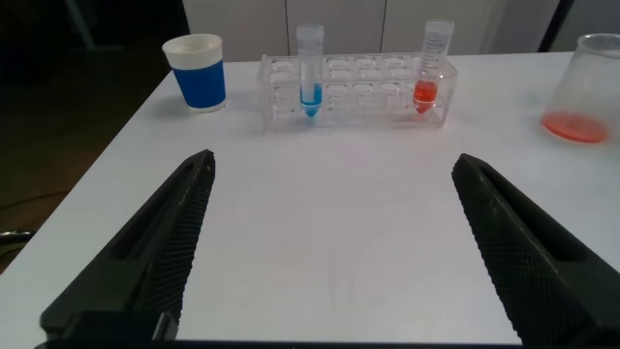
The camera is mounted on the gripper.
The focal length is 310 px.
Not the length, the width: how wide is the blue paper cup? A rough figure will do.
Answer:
6 cm
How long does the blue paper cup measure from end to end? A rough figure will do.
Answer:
11 cm
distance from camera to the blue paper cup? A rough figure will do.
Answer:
44 cm
